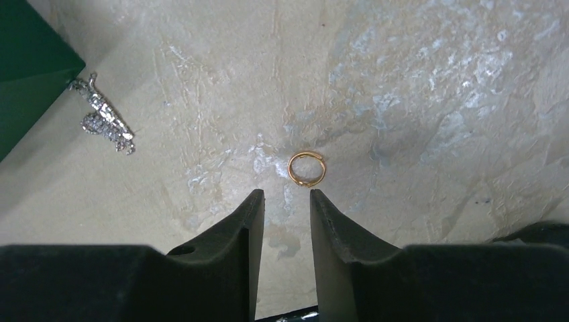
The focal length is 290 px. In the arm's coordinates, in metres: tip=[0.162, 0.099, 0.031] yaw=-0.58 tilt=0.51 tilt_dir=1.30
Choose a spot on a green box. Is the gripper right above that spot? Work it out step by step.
Green box: at (42, 64)
Where the gripper would land: (294, 174)
Offset right in the picture ≈ -0.120 m
Offset up in the picture ≈ 0.064 m
Picture right, in the arm's axes = (cos(yaw), sin(yaw)) = (cos(-0.58), sin(-0.58)) = (0.836, -0.548)
Picture up, in the arm's axes = (-sin(yaw), cos(yaw)) = (0.548, 0.836)
Move = offset right · picture right + offset up · picture up = -0.120 · (0.836, -0.548) + 0.064 · (0.548, 0.836) = (-0.065, 0.119) m
New position = tip + move = (0.162, 0.099) + (-0.065, 0.119) = (0.097, 0.218) m
Length of the move = √((-0.065)² + 0.119²) = 0.136 m
Lined up (within 0.02 m)? 0.136 ≥ 0.02, so no
